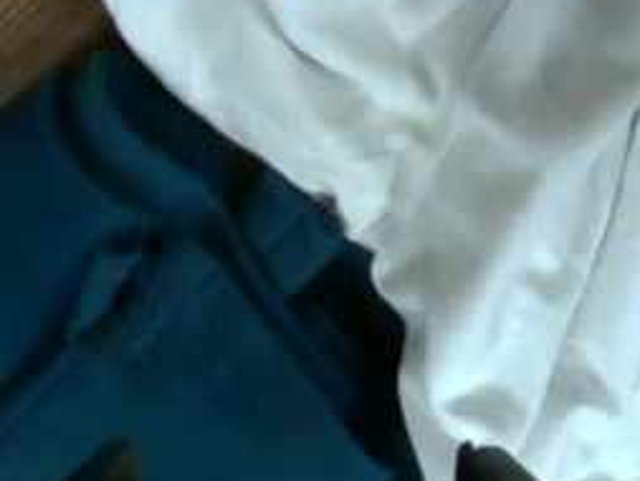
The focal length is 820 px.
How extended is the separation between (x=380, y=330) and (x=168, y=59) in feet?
0.270

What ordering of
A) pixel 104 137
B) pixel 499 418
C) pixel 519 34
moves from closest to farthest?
1. pixel 519 34
2. pixel 104 137
3. pixel 499 418

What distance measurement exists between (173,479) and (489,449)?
0.130m

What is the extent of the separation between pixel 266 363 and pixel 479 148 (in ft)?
0.229

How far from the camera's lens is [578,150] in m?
0.177

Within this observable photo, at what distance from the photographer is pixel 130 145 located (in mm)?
183

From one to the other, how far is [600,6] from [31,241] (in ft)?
0.441

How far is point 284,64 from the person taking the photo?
0.168m

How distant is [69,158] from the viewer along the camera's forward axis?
18.4 centimetres

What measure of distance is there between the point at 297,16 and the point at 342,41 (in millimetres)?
11

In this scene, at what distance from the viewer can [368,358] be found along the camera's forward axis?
20.2 cm

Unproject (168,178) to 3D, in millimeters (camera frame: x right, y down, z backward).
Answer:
(-34, -14, -185)

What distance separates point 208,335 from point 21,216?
0.051 metres

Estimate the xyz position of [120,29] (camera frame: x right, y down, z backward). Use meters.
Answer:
(-0.041, -0.043, -0.165)

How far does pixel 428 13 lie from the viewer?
164 mm

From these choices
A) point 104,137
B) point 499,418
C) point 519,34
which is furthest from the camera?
point 499,418

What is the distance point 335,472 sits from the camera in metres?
0.200

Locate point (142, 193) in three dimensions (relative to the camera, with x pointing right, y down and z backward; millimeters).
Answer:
(-40, -11, -186)

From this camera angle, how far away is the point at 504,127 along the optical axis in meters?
0.173

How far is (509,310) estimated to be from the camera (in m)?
0.191

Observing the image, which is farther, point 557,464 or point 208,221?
point 557,464

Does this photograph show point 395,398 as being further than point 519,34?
Yes
